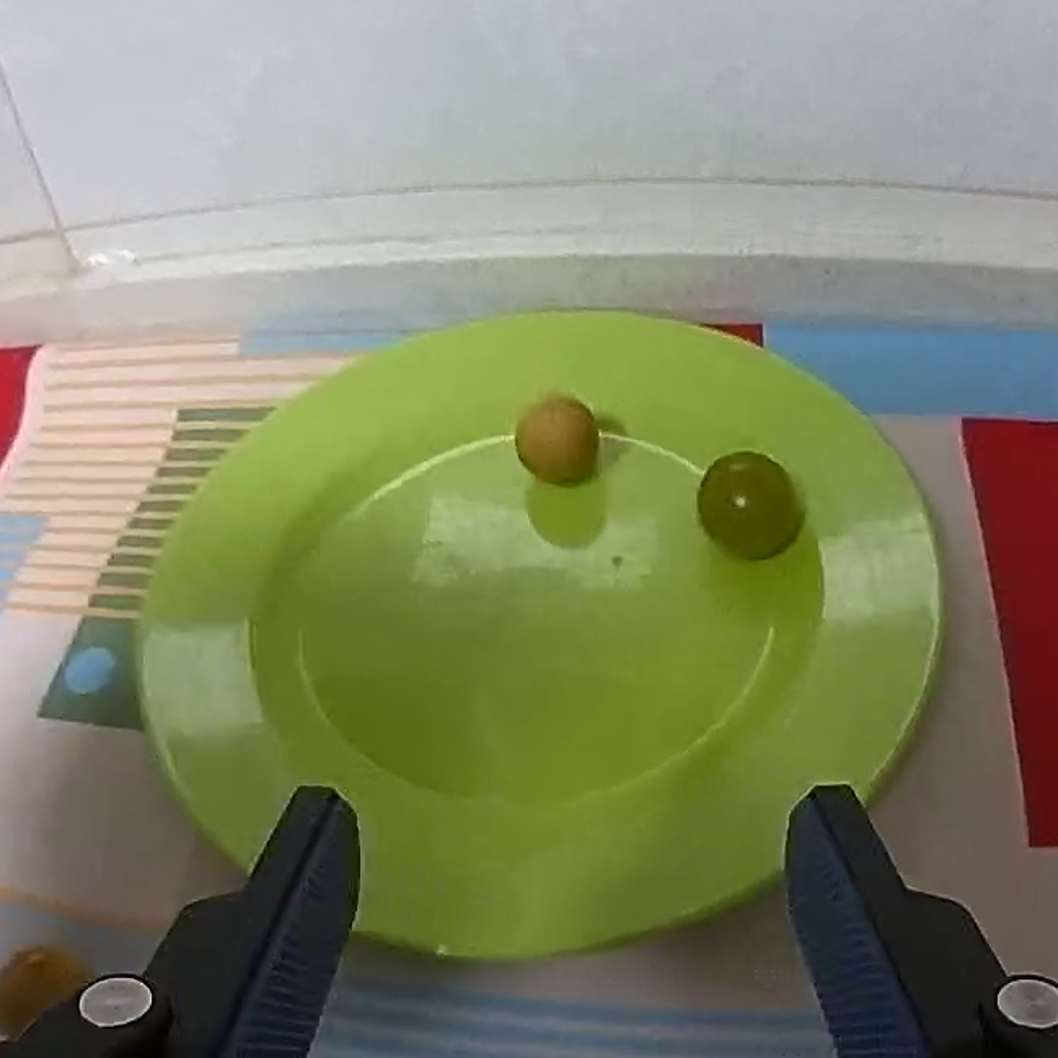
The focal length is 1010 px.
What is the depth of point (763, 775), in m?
0.225
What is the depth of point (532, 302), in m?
0.342
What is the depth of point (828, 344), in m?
0.327
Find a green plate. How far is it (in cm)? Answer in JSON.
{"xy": [571, 716], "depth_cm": 25.1}
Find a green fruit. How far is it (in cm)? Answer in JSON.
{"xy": [752, 502], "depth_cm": 26.6}
